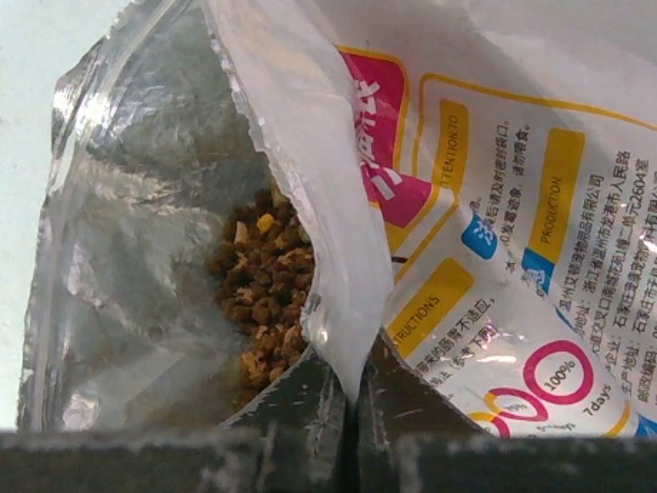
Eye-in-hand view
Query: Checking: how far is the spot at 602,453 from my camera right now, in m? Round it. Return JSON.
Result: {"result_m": 0.03}
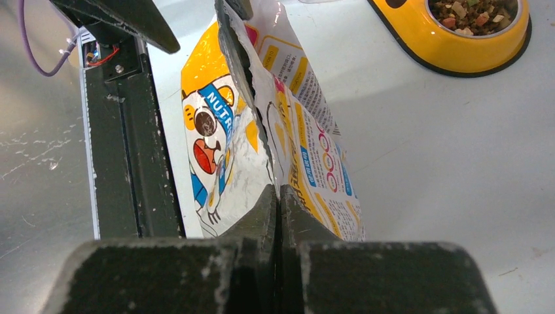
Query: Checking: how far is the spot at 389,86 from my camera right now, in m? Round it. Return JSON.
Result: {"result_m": 0.45}
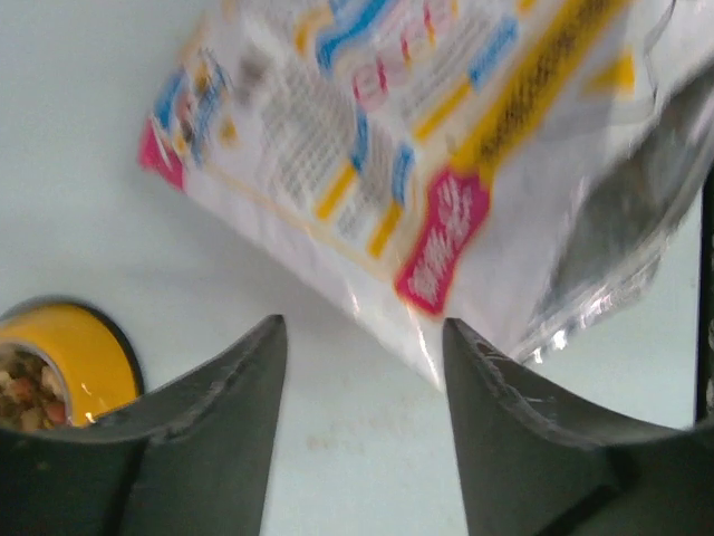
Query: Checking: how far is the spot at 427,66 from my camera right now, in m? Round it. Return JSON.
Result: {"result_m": 0.23}
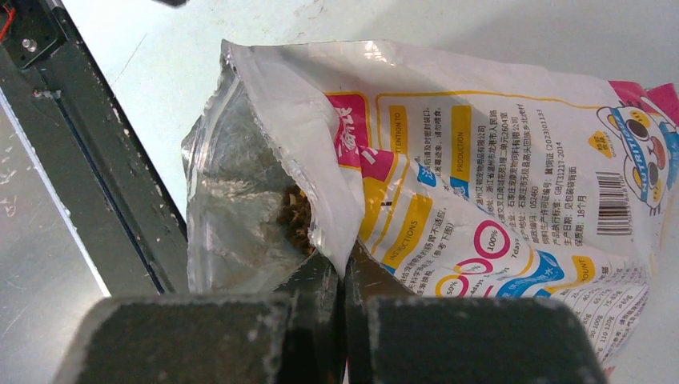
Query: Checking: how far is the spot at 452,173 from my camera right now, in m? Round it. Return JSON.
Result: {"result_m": 0.18}
